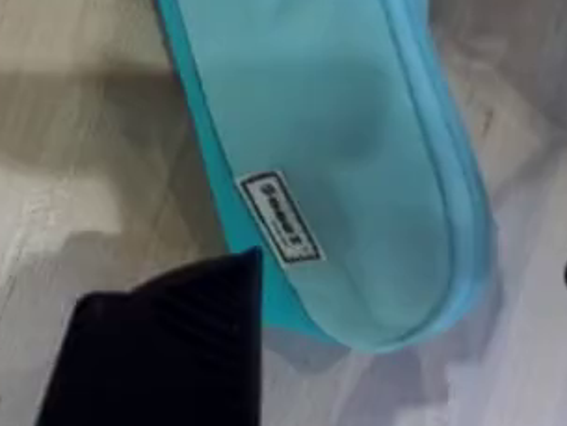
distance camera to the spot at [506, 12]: 294mm
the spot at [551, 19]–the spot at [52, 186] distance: 222mm
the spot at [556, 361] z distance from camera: 303mm
